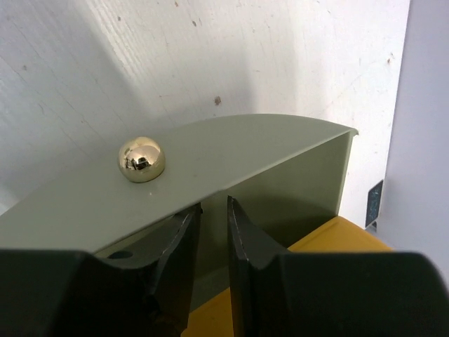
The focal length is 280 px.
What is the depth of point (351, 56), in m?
0.254
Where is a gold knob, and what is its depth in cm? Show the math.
Location: (141, 156)
Endpoints: (119, 168), (162, 151)
Span in pixels = √((162 − 119)² + (168 − 151)²) = 46 px
Actual span ≈ 2.2 cm
Distance = focal length × actual span / span in pixels = 280 × 2.2 / 46 = 13.4 cm
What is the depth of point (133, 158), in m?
0.126
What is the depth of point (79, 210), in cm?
12.6
